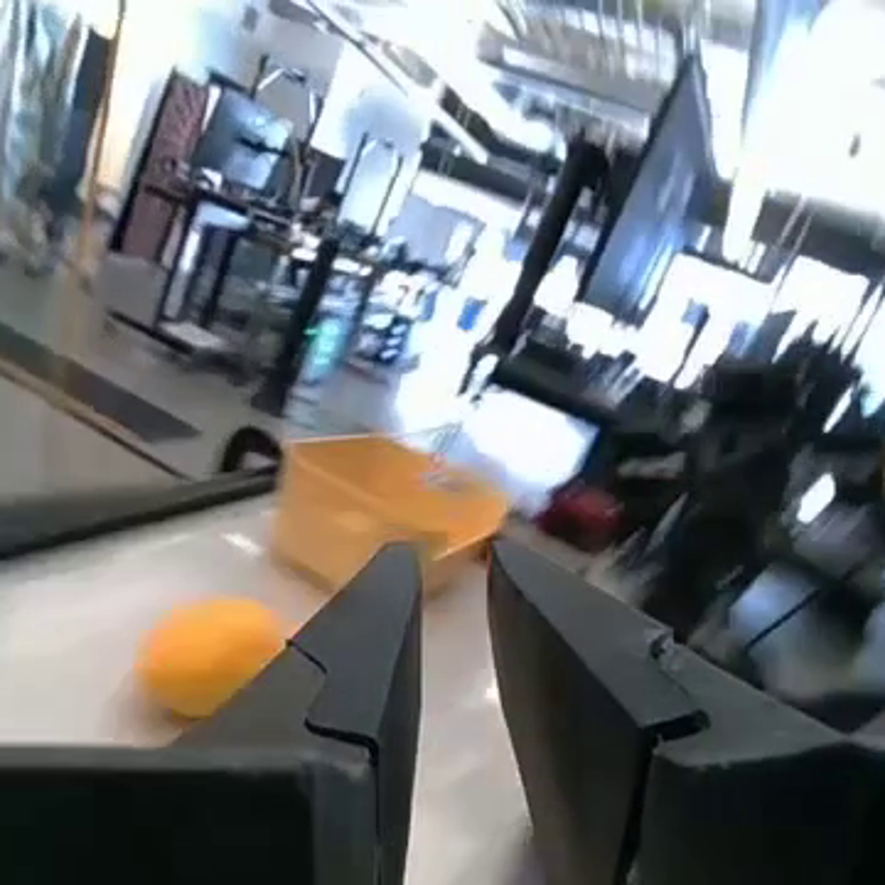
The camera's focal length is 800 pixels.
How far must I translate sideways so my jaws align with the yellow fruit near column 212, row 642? left: 87 millimeters
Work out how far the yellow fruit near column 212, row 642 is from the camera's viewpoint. 375 millimeters
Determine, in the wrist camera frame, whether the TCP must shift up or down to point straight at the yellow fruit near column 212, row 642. down
